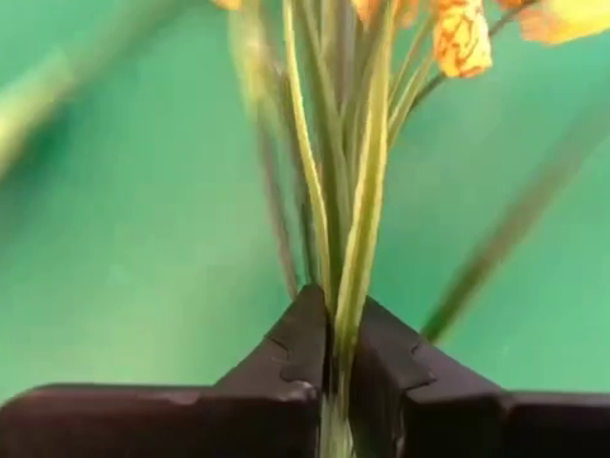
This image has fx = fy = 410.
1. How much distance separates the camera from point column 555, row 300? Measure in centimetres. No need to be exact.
About 16 cm
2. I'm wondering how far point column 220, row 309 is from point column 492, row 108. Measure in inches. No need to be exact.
About 5 in
